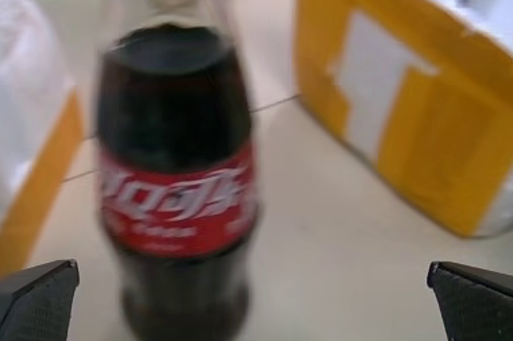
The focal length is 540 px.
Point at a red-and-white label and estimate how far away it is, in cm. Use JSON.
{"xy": [192, 214], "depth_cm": 15.4}
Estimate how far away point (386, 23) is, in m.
0.229
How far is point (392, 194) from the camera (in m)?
0.279
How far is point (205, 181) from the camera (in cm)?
14.7
